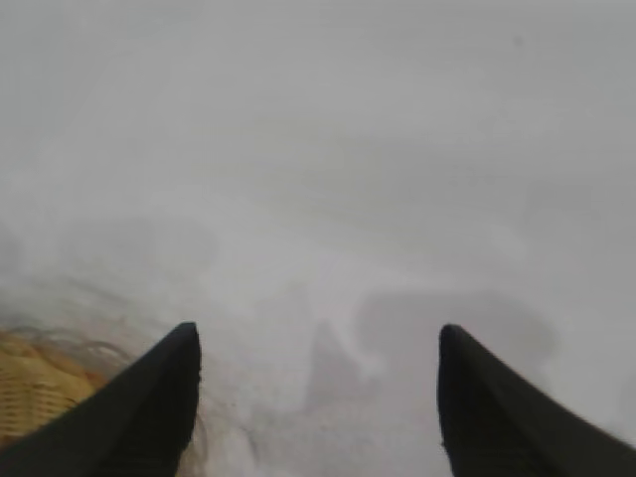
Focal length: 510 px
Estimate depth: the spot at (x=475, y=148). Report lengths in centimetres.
around 25.4 centimetres
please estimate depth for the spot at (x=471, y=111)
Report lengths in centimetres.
around 26.1 centimetres
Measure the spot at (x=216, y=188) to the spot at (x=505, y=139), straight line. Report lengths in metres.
around 0.153 metres
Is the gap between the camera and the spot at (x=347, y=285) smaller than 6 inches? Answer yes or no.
no
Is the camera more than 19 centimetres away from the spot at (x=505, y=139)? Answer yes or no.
yes
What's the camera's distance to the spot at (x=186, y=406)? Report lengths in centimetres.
around 10.8 centimetres
